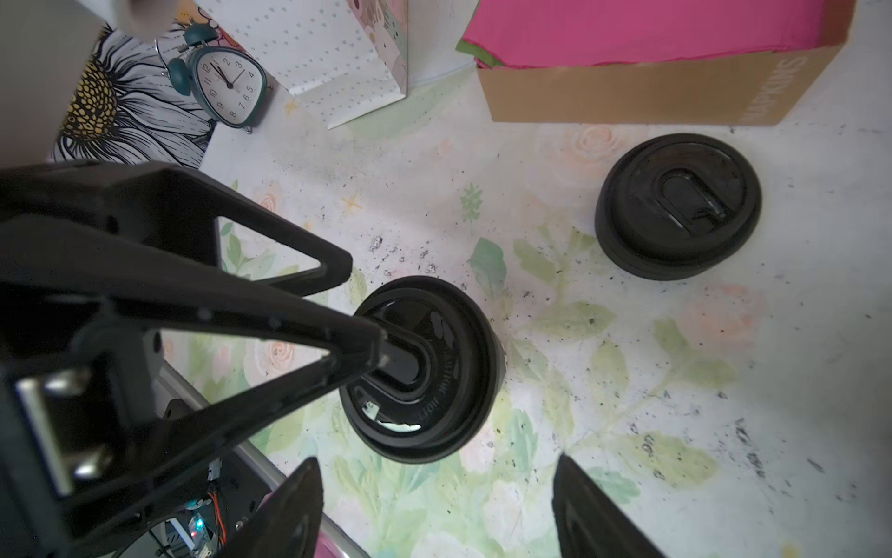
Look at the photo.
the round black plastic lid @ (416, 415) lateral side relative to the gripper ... Left.
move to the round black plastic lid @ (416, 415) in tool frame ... Left: 1.1 cm, down: 2.3 cm, forward: 4.2 cm.
